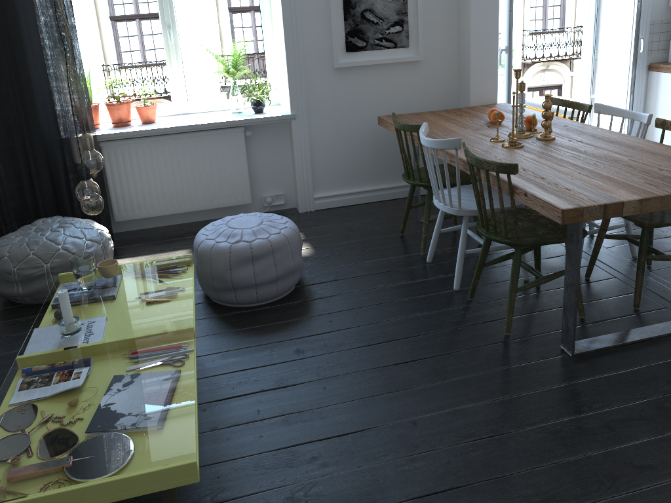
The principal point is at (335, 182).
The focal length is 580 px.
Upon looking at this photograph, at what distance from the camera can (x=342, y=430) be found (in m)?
2.12

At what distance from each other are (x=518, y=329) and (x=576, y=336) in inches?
9.8

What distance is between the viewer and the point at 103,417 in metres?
9.77

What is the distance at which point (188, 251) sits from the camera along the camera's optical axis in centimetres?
384

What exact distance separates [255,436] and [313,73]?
2.72 metres

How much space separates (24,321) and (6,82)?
5.03 feet

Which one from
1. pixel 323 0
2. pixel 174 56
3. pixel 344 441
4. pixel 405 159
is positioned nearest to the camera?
pixel 344 441

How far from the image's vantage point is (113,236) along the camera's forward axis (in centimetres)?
406

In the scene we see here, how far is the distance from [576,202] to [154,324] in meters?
9.32

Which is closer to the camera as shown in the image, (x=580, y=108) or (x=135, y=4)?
(x=580, y=108)

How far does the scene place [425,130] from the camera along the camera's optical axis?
3194 mm

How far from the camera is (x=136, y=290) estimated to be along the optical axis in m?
10.5

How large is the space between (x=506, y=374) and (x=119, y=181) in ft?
9.65

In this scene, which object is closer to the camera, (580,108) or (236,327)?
(236,327)

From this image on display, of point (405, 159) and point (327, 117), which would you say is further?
point (327, 117)

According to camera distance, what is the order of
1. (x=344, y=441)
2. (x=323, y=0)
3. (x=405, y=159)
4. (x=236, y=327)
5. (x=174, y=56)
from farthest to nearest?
1. (x=174, y=56)
2. (x=323, y=0)
3. (x=405, y=159)
4. (x=236, y=327)
5. (x=344, y=441)

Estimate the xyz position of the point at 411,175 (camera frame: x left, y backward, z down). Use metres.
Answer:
(-0.47, -3.53, -0.04)

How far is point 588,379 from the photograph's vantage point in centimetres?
230

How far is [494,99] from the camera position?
4390 mm

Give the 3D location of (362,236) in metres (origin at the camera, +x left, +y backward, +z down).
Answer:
(-0.18, -3.90, 0.36)

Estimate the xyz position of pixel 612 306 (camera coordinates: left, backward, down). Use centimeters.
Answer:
(-136, -283, 61)

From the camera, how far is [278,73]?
4.58 meters

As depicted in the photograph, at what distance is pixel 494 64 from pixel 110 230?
303cm
